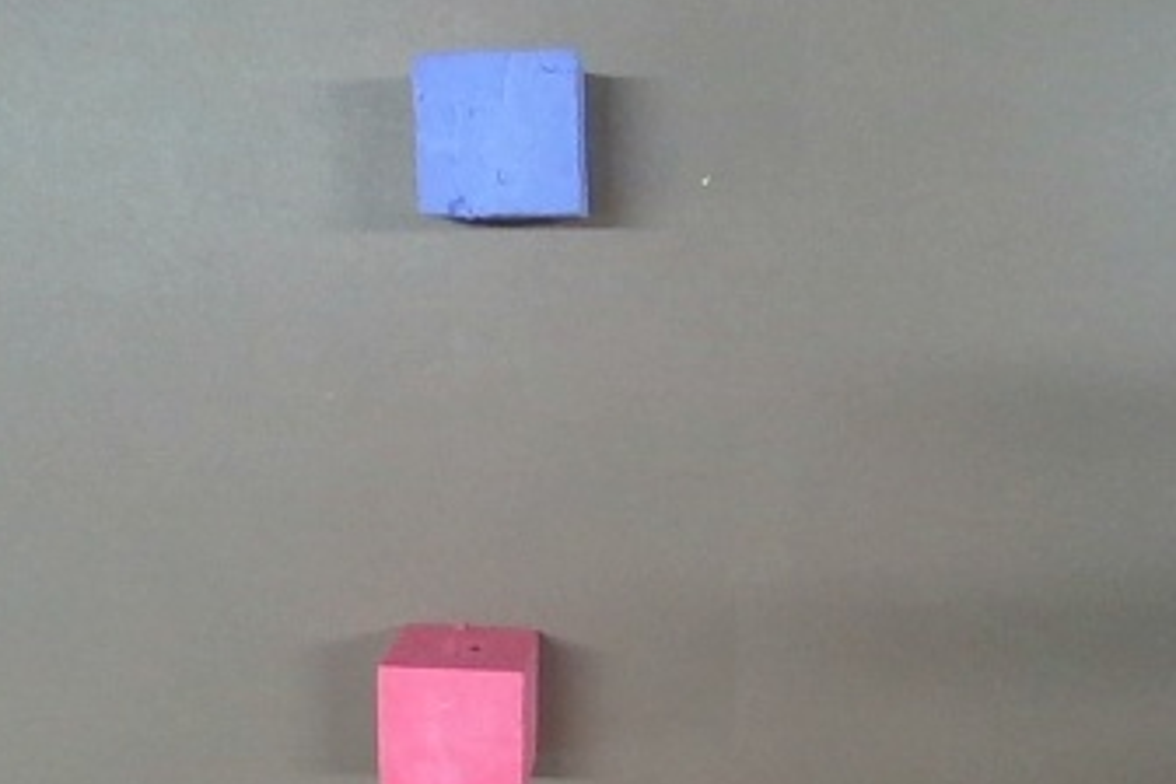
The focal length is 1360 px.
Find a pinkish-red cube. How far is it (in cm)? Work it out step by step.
Position in the image: (456, 719)
Endpoints: (376, 715), (540, 715)
Span in the image = 540 − 376 = 164 px
Physical span ≈ 6.7 cm
Depth = focal length × physical span ÷ span in the image = 1360 × 6.7 ÷ 164 = 55.6 cm
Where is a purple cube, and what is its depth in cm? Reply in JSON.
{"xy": [502, 138], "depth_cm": 50.1}
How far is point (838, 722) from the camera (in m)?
0.61
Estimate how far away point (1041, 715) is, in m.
0.60
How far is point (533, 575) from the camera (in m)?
0.60
